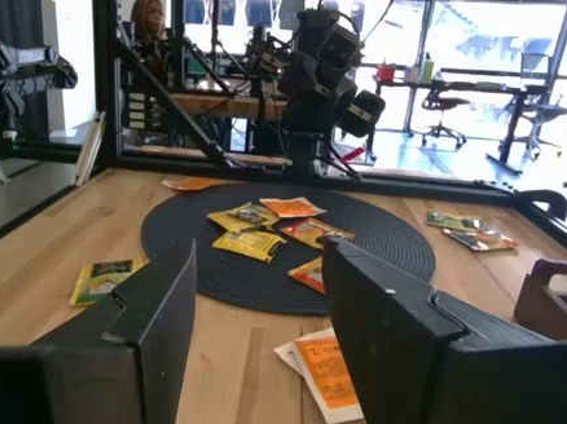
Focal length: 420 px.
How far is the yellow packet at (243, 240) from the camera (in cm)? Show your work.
True size ≈ 6.9 cm
Edges: (223, 235), (276, 249)
Size in pixels = √((276 - 223)² + (249 - 235)²) = 55 px
Depth = focal length · true size / size in pixels = 420 · 6.9 / 55 = 52.7 cm
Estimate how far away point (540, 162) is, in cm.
423.4
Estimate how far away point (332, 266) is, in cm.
10.0
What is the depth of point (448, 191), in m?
0.728
